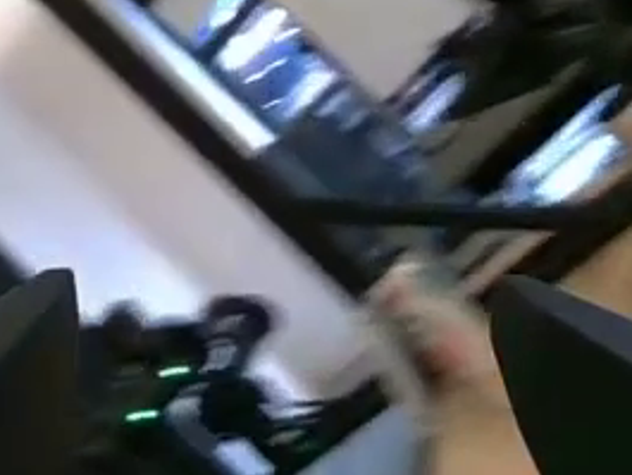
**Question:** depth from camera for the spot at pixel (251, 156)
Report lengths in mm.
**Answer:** Looks like 795 mm.

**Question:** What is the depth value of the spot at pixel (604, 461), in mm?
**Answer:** About 89 mm.

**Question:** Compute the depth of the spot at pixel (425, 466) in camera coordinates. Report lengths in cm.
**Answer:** It's about 74.4 cm away.

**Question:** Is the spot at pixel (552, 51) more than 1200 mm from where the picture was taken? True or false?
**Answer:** False

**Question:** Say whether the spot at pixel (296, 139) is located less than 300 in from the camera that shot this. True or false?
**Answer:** True

